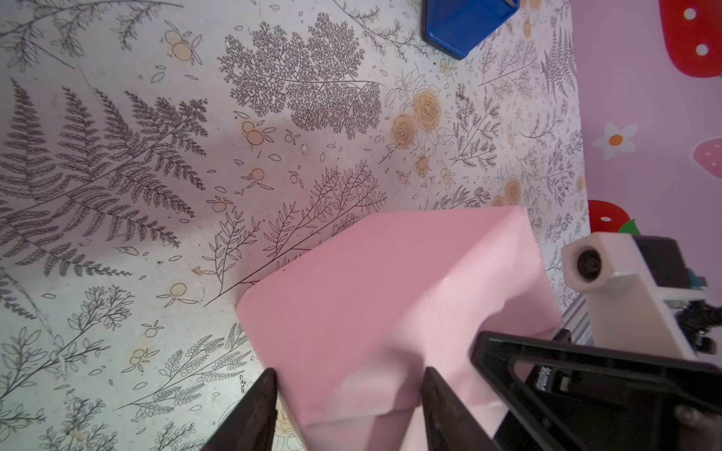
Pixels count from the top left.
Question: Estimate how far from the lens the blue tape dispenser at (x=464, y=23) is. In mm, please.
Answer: 235 millimetres

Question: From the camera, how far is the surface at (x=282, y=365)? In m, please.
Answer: 0.094 metres

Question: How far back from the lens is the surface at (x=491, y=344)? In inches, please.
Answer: 4.2 inches

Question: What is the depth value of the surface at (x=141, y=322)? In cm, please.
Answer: 15.5 centimetres

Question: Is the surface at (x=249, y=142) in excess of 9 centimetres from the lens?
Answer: yep

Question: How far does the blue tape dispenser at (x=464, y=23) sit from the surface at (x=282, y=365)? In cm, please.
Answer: 29.9 centimetres

